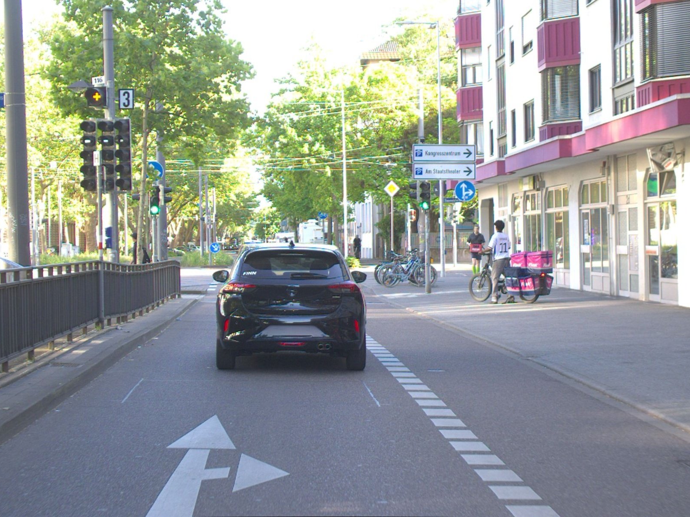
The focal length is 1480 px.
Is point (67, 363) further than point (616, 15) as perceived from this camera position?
No

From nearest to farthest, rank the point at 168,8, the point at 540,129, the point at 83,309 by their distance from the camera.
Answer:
the point at 83,309, the point at 168,8, the point at 540,129

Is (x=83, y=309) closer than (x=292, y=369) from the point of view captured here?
No

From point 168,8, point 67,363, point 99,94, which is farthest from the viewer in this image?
point 168,8

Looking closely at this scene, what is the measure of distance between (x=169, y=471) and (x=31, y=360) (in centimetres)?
637

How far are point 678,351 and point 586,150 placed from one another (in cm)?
1688

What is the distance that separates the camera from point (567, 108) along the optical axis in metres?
39.6

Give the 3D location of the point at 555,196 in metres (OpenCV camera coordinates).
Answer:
(6.31, -1.85, 44.48)

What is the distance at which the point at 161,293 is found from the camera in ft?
95.5

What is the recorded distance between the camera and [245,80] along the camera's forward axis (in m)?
34.7

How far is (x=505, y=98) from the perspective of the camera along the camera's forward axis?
54.2 m

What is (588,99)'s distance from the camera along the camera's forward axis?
41243 mm

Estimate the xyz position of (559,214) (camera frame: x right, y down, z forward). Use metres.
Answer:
(6.44, -1.31, 44.39)

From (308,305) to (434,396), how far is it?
2.18 m

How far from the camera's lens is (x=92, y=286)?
1903cm

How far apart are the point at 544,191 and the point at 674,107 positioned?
20379 millimetres

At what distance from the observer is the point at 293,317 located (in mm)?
15774

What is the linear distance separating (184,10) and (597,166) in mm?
11915

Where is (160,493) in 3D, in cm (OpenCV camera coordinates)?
(-108, 136, 860)

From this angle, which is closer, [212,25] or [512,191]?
[212,25]

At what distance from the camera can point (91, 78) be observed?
111 feet

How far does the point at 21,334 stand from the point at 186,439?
142 inches

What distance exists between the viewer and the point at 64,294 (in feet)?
54.6
